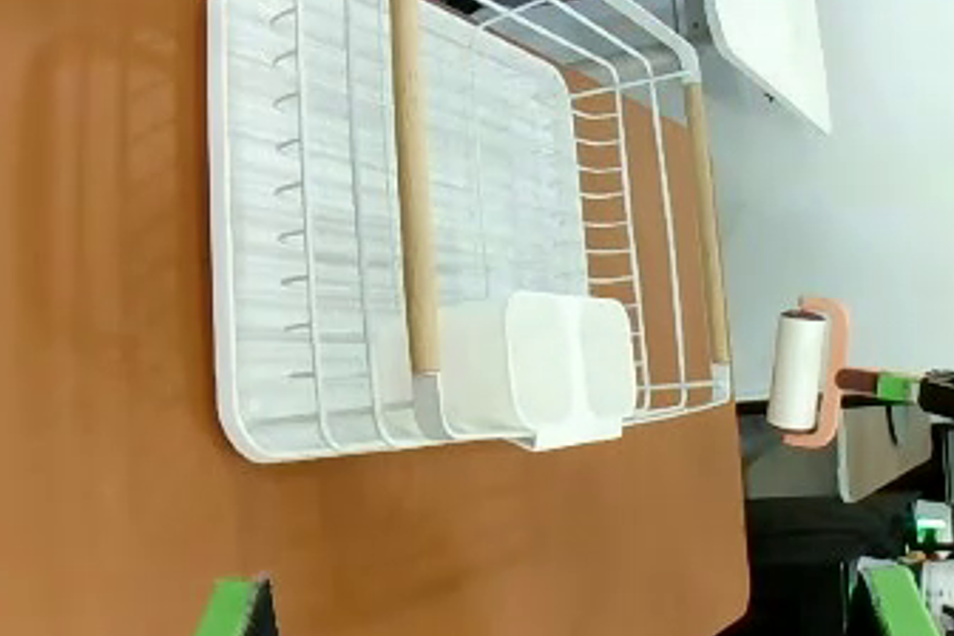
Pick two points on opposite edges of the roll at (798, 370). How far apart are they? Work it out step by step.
True span ≈ 11.1 cm
Edge pixels: (791, 431), (806, 310)
Apparent span = sqrt((806 - 791)^2 + (431 - 310)^2) = 122 px
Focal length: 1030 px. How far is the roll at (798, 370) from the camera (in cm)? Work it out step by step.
Depth = focal length * true span / apparent span = 1030 * 11.1 / 122 = 93.7 cm
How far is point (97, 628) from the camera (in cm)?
43.8
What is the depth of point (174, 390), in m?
0.50
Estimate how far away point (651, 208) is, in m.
1.09
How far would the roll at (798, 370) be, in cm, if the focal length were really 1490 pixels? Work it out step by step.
Depth = focal length * true span / apparent span = 1490 * 11.1 / 122 = 135.6 cm
